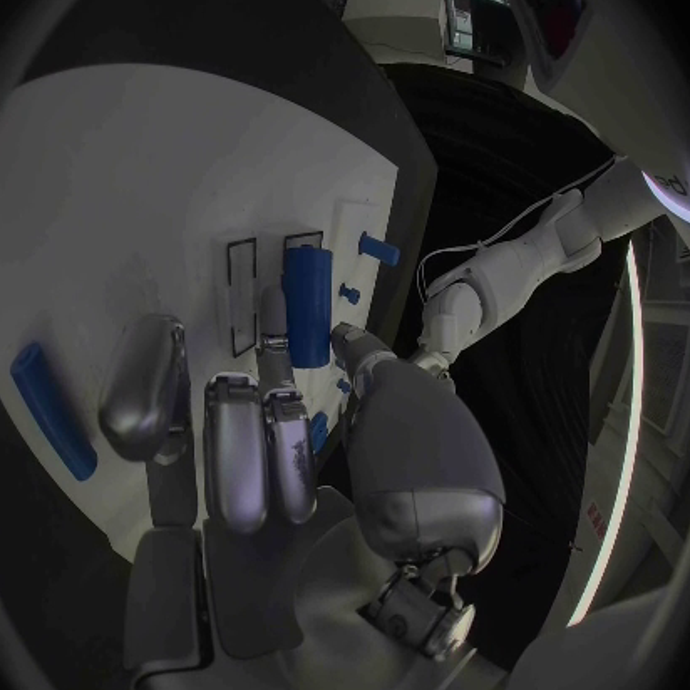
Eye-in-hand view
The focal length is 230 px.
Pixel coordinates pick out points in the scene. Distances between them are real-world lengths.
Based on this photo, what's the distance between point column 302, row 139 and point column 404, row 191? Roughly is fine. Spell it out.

Two hundred seventy-one millimetres

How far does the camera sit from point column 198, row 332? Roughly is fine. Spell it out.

One hundred seven millimetres

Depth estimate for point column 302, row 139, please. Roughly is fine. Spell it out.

One hundred twenty-five millimetres

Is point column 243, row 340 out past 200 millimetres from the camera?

Nope

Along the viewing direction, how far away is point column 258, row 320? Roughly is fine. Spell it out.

One hundred thirty-three millimetres

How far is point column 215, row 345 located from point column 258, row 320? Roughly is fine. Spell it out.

Thirty millimetres

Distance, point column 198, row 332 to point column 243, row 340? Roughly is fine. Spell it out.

Twenty-eight millimetres

